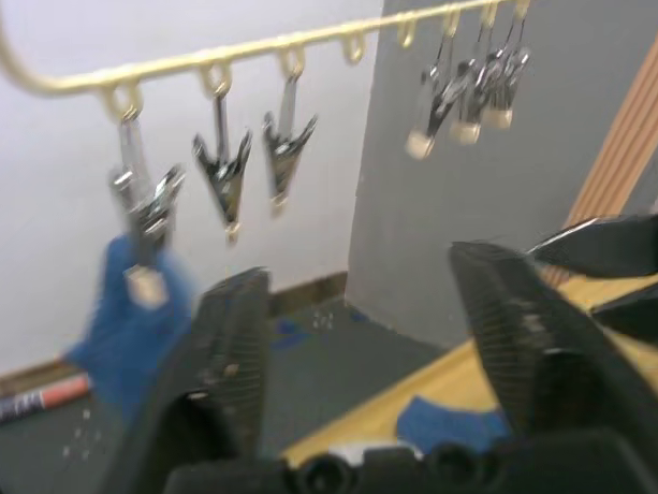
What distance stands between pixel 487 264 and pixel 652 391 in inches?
1.31

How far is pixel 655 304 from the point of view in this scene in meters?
0.138

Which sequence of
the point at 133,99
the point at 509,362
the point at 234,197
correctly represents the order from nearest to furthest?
the point at 509,362 → the point at 133,99 → the point at 234,197

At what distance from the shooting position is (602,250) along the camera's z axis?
0.182m

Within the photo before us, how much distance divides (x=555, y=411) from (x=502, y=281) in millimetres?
23

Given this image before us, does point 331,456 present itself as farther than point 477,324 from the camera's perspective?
No

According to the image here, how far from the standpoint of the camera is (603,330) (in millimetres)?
69

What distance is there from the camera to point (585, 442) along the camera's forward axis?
0.053 meters

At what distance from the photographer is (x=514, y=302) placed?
7.3cm

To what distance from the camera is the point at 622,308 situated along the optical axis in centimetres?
14.3

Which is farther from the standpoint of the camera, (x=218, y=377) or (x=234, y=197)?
(x=234, y=197)

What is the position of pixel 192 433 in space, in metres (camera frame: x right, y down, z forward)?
(-0.022, 0.029, 0.067)

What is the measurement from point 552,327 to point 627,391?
0.043ft

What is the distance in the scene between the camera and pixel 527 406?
2.76 inches

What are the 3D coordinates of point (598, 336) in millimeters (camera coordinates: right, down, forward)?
(43, 14, 68)

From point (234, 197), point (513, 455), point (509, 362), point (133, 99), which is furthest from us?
point (234, 197)

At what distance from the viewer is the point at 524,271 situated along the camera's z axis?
0.271 feet

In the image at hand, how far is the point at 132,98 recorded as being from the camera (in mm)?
146

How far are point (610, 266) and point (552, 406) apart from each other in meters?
0.144

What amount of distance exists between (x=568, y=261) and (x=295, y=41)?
151mm

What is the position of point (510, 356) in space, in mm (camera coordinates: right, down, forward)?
(31, 19, 73)

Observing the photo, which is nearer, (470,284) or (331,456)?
(331,456)
